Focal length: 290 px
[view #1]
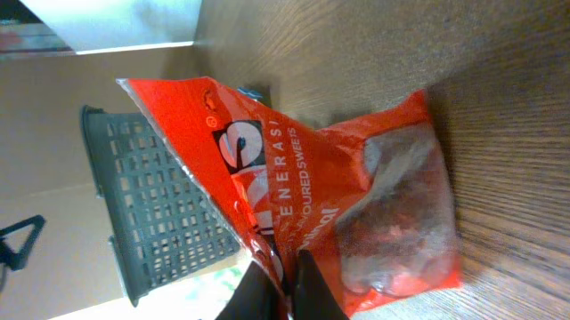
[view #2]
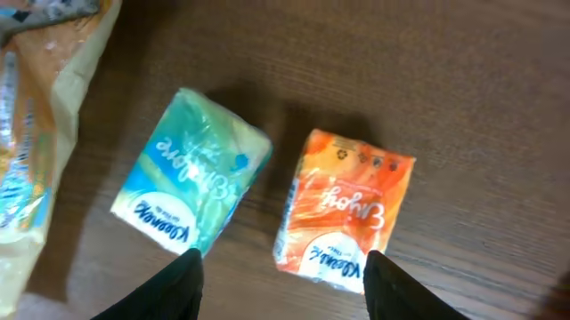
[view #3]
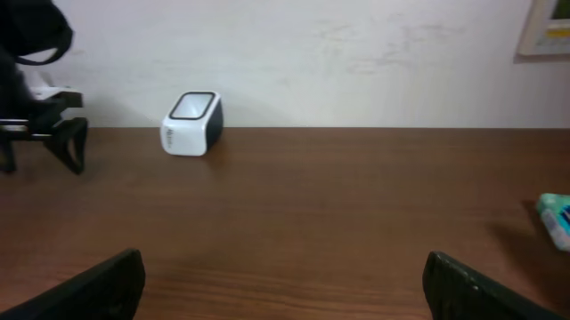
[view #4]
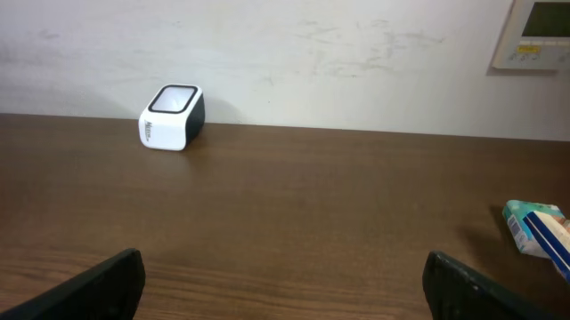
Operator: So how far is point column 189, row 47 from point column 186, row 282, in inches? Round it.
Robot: Straight line: 18 inches.
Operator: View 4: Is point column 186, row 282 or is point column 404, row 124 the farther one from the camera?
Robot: My answer is point column 404, row 124.
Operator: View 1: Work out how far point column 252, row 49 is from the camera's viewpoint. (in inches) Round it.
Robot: About 17 inches from the camera.
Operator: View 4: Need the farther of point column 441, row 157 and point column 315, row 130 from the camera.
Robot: Point column 315, row 130 is more distant.
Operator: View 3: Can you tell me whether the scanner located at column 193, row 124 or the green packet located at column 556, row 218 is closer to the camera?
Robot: The green packet is closer to the camera.
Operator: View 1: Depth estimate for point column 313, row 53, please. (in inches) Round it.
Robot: Roughly 10 inches from the viewpoint.
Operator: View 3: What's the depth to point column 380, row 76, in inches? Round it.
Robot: It's 22 inches away.
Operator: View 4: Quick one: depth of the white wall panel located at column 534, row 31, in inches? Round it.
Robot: 20 inches from the camera.
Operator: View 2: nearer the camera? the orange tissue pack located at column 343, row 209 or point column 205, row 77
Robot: The orange tissue pack located at column 343, row 209 is closer.
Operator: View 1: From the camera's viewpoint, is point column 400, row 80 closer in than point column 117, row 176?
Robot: Yes.
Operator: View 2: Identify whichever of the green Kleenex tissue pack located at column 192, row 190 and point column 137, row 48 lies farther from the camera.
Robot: Point column 137, row 48 is deeper.
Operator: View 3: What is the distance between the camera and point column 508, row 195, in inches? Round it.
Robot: The depth is 15 inches.
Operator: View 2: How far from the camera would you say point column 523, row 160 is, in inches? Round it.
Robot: Point column 523, row 160 sits about 7 inches away.
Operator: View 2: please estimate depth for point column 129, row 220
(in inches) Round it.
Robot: Somewhere near 6 inches.
